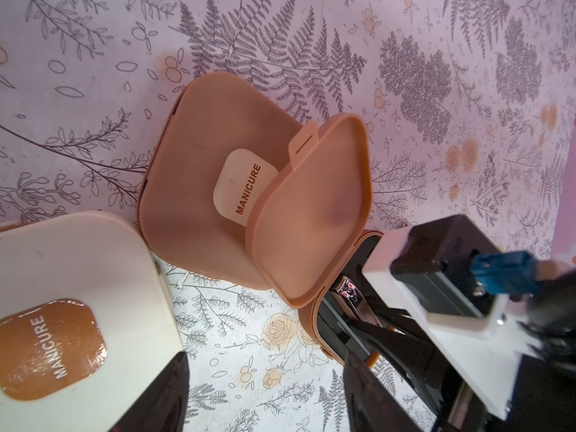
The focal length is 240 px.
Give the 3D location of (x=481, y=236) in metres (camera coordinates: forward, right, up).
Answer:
(0.104, 0.077, -0.008)

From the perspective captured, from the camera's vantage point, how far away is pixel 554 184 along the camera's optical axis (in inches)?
19.35

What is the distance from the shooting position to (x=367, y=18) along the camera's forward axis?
21.7cm

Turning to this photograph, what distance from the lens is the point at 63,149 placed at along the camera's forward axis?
0.116m

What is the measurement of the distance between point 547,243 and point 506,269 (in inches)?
23.31

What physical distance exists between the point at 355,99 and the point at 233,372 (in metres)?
0.230

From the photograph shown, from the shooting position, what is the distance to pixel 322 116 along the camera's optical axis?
0.200 metres

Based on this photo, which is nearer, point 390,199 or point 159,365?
point 159,365

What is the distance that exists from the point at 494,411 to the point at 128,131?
23.0cm

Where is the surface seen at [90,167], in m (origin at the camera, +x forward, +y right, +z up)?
(0.122, -0.106, 0.024)

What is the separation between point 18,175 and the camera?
0.353 ft

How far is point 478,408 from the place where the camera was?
0.402 feet

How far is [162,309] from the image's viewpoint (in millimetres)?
123

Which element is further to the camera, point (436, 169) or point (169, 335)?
point (436, 169)

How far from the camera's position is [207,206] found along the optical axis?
131 mm

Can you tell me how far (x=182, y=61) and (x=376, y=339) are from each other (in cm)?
21.7

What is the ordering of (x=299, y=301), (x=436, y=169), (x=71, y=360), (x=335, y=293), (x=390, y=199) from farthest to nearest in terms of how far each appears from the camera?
(x=436, y=169)
(x=390, y=199)
(x=335, y=293)
(x=299, y=301)
(x=71, y=360)

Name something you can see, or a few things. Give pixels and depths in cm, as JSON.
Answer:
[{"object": "closed cream rounded-square case", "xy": [44, 299], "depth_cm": 9.8}]
